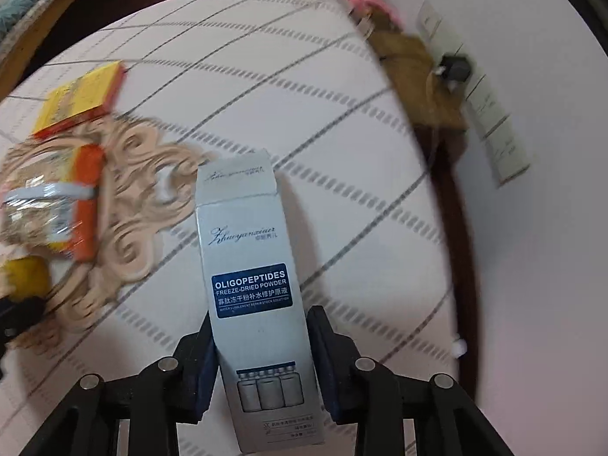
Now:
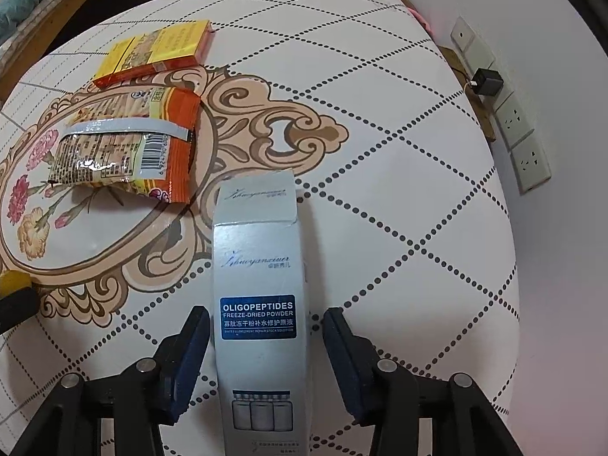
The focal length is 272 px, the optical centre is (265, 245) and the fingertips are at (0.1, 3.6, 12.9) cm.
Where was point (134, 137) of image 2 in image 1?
[49, 201]
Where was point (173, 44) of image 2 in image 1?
[88, 94]
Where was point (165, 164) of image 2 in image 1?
[71, 226]
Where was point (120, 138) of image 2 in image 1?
[40, 202]
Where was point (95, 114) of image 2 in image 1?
[26, 178]
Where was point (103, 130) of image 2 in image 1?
[29, 196]
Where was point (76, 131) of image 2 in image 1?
[12, 196]
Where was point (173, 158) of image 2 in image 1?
[78, 218]
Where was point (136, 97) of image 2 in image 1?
[51, 161]
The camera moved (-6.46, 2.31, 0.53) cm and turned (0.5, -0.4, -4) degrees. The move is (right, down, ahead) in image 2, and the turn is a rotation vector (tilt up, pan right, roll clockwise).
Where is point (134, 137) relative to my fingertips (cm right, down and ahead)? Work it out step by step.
Match in image 1: (49, 201)
Lens distortion: too large to triangulate
Depth by eye: about 12.9 cm
Right of the camera: about -7.3 cm
Down from the camera: about -6.0 cm
From the fingertips = (right, down, depth) - fingertips = (-7.3, -6.0, 12.9) - (0.1, 3.6, 12.9) = (-7.4, -9.6, 0.0) cm
Between the fingers? no
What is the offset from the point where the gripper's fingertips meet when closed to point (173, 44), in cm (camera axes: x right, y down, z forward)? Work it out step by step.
Match in image 1: (88, 94)
Lens distortion: too large to triangulate
Depth by eye: about 15.9 cm
Right of the camera: about -7.2 cm
Down from the camera: about -15.6 cm
From the fingertips = (right, down, depth) - fingertips = (-7.2, -15.6, 15.9) - (0.1, 3.6, 12.9) = (-7.3, -19.2, 3.0) cm
Between the fingers? no
